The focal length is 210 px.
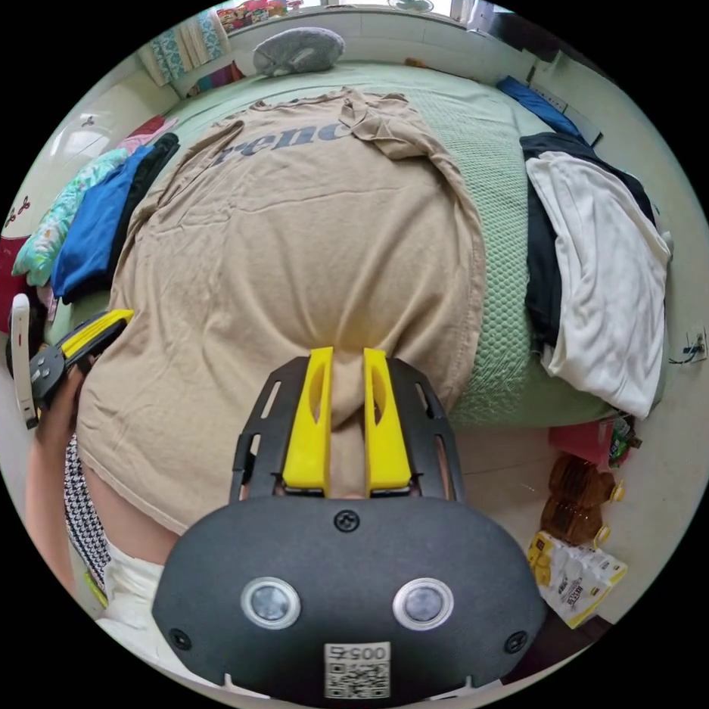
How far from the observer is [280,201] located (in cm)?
18.5

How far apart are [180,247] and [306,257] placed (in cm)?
18.1

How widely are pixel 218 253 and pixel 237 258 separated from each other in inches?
1.21

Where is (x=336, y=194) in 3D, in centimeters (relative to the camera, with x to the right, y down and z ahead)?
(-1.9, -16.5, 18.1)

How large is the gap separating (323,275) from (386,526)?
17.1 centimetres

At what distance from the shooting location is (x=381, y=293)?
0.16 metres

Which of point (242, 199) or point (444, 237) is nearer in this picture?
point (444, 237)

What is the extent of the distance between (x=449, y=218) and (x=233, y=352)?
0.794 ft

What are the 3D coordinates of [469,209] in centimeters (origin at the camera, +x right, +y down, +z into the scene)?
(10.5, -13.4, 15.0)

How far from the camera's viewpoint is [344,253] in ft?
0.56

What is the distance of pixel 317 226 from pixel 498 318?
184 mm

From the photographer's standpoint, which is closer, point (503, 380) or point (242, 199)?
point (503, 380)

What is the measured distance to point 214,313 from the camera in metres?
0.18

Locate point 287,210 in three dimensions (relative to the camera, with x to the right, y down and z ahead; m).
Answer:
(-0.069, -0.148, 0.182)

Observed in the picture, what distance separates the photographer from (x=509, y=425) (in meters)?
0.19

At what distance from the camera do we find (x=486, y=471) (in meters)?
0.60

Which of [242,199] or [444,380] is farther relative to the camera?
[242,199]

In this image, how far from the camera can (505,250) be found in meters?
0.17

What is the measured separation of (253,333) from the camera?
0.565 ft

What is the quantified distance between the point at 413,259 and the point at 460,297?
51 mm

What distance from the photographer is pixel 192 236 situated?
0.19 m
